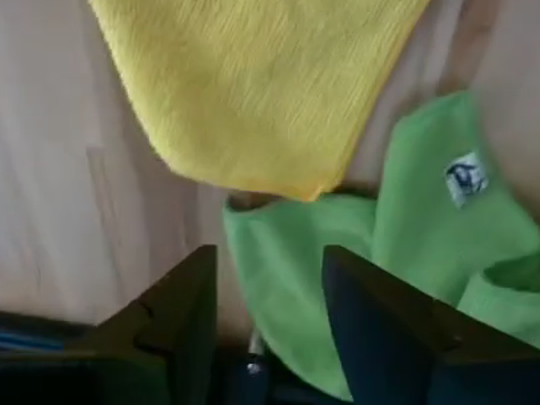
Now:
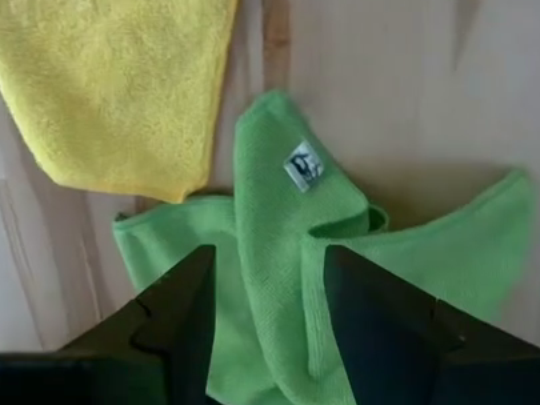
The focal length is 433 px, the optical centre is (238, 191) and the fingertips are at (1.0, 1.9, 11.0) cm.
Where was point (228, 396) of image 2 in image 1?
[317, 380]
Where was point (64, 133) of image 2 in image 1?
[187, 116]
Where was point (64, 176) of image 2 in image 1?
[184, 166]
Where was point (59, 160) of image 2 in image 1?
[179, 148]
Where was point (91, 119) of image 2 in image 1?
[218, 97]
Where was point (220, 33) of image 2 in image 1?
[407, 12]
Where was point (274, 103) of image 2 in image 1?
[457, 107]
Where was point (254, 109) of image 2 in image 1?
[428, 110]
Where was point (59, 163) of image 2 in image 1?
[179, 151]
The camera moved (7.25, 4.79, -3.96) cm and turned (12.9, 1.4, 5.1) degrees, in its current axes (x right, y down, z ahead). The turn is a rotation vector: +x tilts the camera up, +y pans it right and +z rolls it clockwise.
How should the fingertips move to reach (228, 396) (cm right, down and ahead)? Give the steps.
Match in image 1: (317, 380)
Lens distortion: small
Without the rotation = (317, 380) rotated by (-12.9, -1.4, -5.1) degrees = (339, 501)
Disparity in x = 339 − 228 = 111 px
Pixels from centre = 339 − 238 = 101 px
Depth = (focal length × move right − pixels from centre × move ahead) / disparity = (433 × 7.25 − 101 × (-3.96)) / 111 = (3139.25 − (-399.96)) / 111 = 3539.21 / 111 = 31.9 cm
Right of the camera = (x − centre x) × depth / focal length = (228 − 238) × 31.9 / 433 = -0.7 cm
Down from the camera = (y − centre y) × depth / focal length = (396 − 191) × 31.9 / 433 = 15.1 cm
Offset = (right, down, depth) − fingertips = (-0.7, 15.1, 31.9) − (1.0, 1.9, 11.0) = (-1.7, 13.2, 20.9) cm
Would the fingertips close on that exact spot? no
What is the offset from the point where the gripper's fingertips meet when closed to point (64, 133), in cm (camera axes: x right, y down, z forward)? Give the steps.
Match in image 1: (187, 116)
Lens distortion: small
Without the rotation = (187, 116) rotated by (-12.9, -1.4, -5.1) degrees = (175, 219)
Disparity in x = 175 − 64 = 111 px
Pixels from centre = 175 − 238 = -63 px
Depth = (focal length × move right − pixels from centre × move ahead) / disparity = (433 × 7.25 − (-63) × (-3.96)) / 111 = (3139.25 − 249.48) / 111 = 2889.77 / 111 = 26.0 cm
Right of the camera = (x − centre x) × depth / focal length = (64 − 238) × 26.0 / 433 = -10.4 cm
Down from the camera = (y − centre y) × depth / focal length = (133 − 191) × 26.0 / 433 = -3.5 cm
Offset = (right, down, depth) − fingertips = (-10.4, -3.5, 26.0) − (1.0, 1.9, 11.0) = (-11.4, -5.4, 15.0) cm
Would the fingertips close on that exact spot? no
